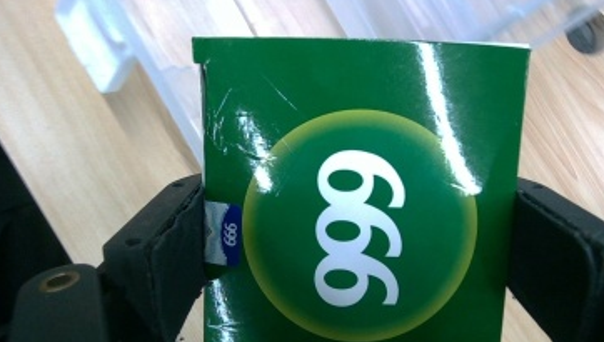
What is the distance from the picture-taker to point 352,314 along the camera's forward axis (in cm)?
8.7

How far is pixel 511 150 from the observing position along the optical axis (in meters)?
0.080

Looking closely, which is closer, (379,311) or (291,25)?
(379,311)

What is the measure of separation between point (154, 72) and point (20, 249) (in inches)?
8.84

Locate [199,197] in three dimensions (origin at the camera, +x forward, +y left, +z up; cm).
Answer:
(8.5, 2.4, -0.6)

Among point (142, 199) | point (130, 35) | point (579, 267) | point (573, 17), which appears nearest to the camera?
point (579, 267)

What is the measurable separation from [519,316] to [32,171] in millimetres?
435

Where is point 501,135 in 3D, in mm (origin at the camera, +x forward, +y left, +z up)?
(79, -45, 8)

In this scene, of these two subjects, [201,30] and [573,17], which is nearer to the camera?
[201,30]

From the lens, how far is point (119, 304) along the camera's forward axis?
0.066m

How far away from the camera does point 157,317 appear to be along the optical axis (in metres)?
0.067

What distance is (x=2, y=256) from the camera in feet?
1.039

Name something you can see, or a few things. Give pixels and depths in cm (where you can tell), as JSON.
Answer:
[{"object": "green box", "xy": [357, 196], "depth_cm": 8.3}, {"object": "clear case", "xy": [432, 2]}]

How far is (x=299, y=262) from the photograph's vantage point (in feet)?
0.282

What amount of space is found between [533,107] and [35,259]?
0.476 m

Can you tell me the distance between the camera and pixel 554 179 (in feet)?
1.088

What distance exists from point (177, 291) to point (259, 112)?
0.042 metres

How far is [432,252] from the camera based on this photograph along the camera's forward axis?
83mm
